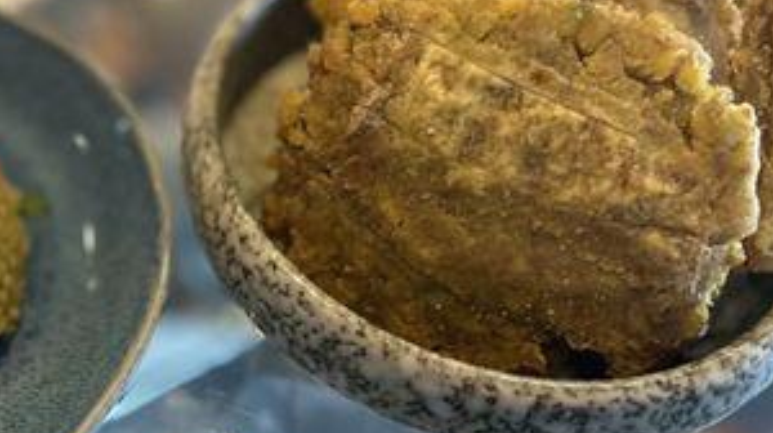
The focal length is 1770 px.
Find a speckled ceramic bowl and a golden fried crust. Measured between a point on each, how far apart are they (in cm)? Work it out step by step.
Speckled ceramic bowl: at (400, 362), depth ~ 40.0 cm
Golden fried crust: at (519, 168), depth ~ 39.6 cm
Difference across the image ~ 5.1 cm
Depth difference = 40.0 - 39.6 = 0.4 cm
Total distance = sqrt(difference across the image**2 + depth difference**2) = sqrt(5.1**2 + 0.4**2) = 5.1 cm
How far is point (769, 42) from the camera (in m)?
0.401
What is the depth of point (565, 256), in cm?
39.8
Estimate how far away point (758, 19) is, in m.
0.403
